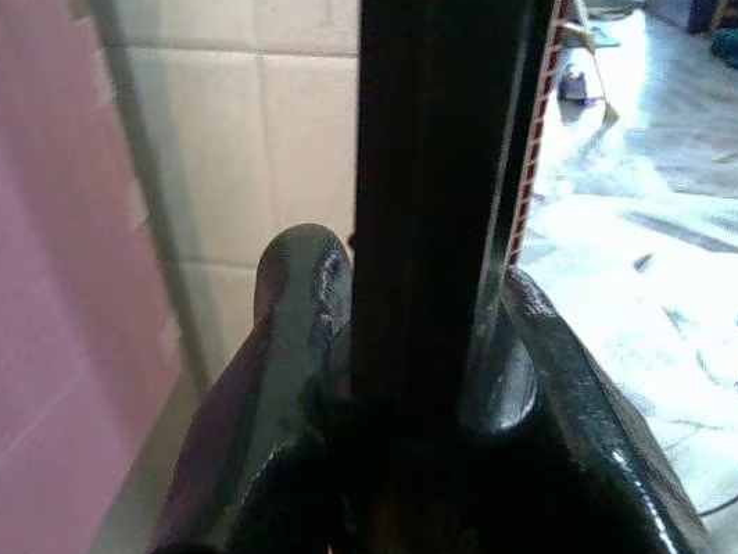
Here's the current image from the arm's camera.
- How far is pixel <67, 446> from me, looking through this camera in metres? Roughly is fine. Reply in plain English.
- 0.38 metres or so.
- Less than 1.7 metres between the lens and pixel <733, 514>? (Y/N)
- Y.
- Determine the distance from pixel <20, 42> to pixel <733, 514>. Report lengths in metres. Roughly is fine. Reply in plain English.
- Around 1.13 metres.
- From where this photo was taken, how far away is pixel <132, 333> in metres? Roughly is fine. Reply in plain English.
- Approximately 0.46 metres.
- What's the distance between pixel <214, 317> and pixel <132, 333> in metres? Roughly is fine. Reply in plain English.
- Somewhere around 0.24 metres.
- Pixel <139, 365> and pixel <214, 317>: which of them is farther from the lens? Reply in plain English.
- It's pixel <214, 317>.
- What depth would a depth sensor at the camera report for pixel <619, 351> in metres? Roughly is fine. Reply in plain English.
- Roughly 1.24 metres from the viewpoint.
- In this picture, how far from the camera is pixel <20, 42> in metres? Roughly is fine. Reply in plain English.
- 0.32 metres, roughly.
